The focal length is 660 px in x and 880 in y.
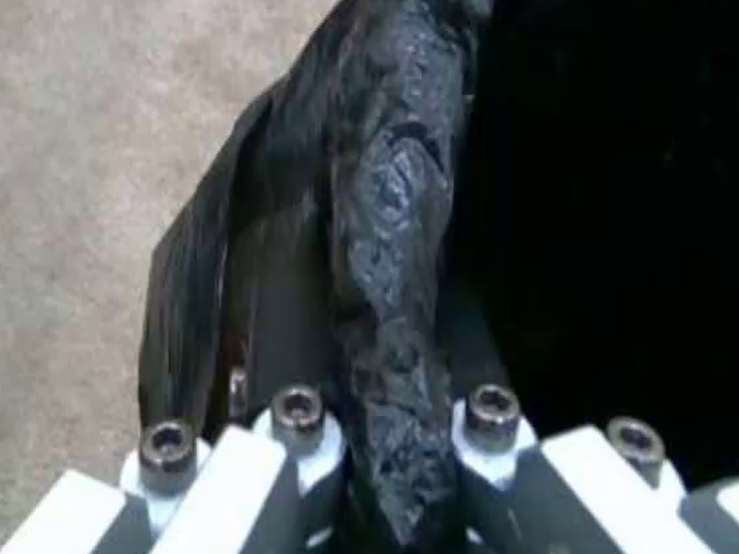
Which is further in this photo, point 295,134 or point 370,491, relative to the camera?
point 295,134

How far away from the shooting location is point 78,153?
533mm

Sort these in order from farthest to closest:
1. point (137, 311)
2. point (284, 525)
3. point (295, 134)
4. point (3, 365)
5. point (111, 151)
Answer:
point (111, 151) > point (137, 311) > point (3, 365) > point (295, 134) > point (284, 525)

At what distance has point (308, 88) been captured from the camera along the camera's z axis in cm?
13.5

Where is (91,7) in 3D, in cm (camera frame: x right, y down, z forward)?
(-27.5, -20.1, 61.9)

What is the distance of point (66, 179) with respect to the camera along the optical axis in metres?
0.517

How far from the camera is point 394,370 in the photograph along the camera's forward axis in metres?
0.096

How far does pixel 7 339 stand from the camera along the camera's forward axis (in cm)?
43.8

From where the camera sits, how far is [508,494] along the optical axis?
93mm

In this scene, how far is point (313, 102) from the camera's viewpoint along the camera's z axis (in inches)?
5.20

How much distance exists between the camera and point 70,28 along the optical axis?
59.5 centimetres

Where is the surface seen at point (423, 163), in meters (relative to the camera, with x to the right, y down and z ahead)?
(0.009, -0.014, 0.111)

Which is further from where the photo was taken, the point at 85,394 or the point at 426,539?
the point at 85,394

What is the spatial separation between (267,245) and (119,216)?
441 millimetres

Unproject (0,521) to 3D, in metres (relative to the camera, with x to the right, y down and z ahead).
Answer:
(-0.229, 0.115, 0.386)

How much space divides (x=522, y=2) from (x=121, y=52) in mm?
544

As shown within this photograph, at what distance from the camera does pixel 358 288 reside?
101 millimetres

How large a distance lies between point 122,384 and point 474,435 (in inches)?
16.17

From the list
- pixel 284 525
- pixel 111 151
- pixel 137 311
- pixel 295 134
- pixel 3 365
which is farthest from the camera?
pixel 111 151

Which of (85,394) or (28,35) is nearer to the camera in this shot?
(85,394)

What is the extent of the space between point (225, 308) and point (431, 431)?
5.7 centimetres

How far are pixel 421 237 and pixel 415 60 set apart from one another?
2.7cm

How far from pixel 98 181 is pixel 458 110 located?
478 millimetres
